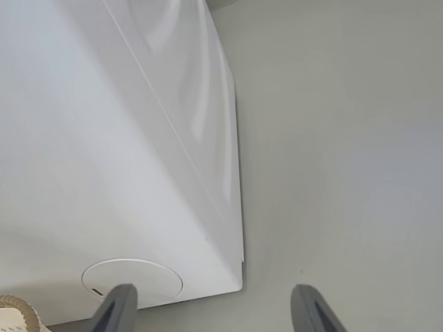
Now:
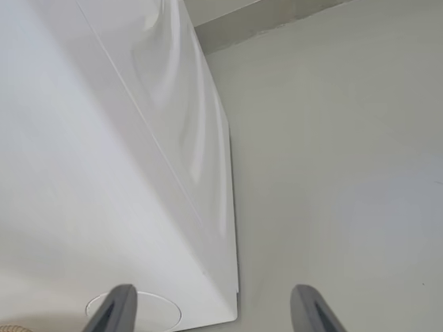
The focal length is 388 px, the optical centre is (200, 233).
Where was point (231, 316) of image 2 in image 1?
[236, 286]
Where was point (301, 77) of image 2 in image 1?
[313, 33]
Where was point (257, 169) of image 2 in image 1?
[264, 133]
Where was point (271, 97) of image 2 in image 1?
[280, 55]
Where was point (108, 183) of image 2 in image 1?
[98, 138]
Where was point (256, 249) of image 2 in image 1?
[263, 217]
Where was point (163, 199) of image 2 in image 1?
[161, 157]
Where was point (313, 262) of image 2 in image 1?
[323, 230]
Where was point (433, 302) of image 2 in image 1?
out of view
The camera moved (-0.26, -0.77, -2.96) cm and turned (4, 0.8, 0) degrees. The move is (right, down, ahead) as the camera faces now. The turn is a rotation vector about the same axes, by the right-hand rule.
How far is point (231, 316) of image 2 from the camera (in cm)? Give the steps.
In image 1: (236, 286)
Lens distortion: small
With the camera's turn undone = (236, 286) rotated by (-4, -0.8, 0) degrees = (231, 314)
Shift in y = 314 − 316 = -2 px, too small to triangulate
Estimated depth ≈ 45.8 cm
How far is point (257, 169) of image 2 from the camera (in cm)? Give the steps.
In image 1: (264, 133)
Lens distortion: small
With the camera's turn undone = (264, 133) rotated by (-4, -0.8, 0) degrees = (258, 162)
Shift in y = 162 − 169 = -7 px, too small to triangulate
Estimated depth ≈ 62.5 cm
